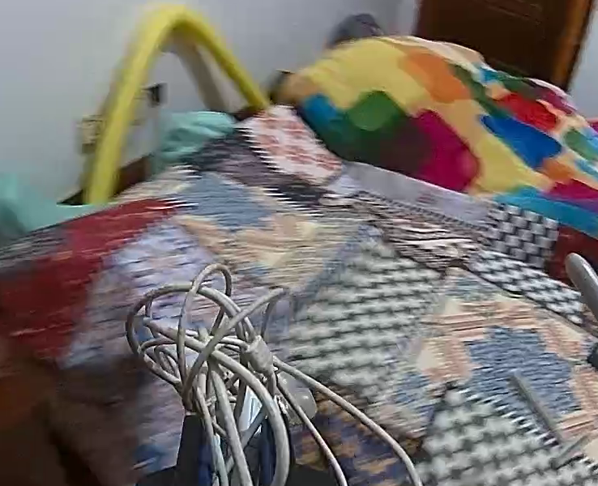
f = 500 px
Depth-wise, point (356, 187) exceeds point (525, 331) by 309 millimetres.
Of point (561, 26) and point (526, 235), the one sitting further away is point (561, 26).
Comparing point (441, 52) with point (149, 86), the object at greater depth is point (149, 86).
Point (111, 464) lies at roughly 419 millimetres from the camera.
Straight-line distance, point (526, 235) to point (525, 331): 218 millimetres.
